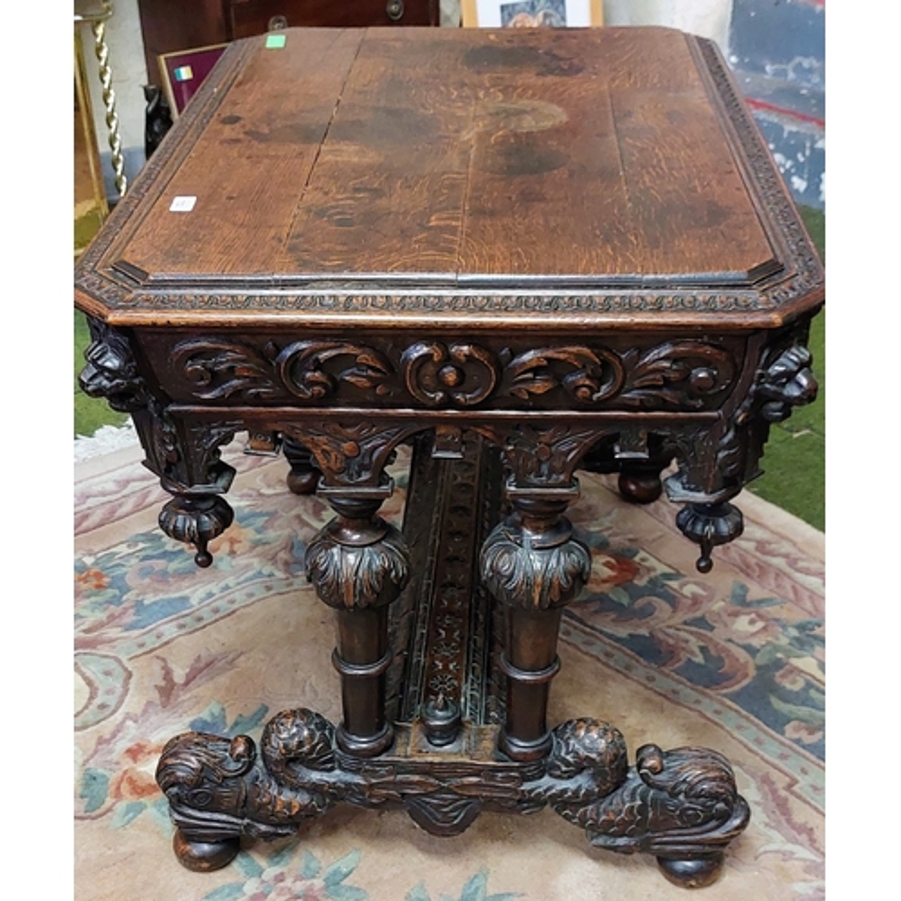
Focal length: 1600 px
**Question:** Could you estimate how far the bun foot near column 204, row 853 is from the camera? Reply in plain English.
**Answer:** Depth: 1.85 metres.

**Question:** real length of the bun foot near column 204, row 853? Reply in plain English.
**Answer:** Roughly 0.07 metres.

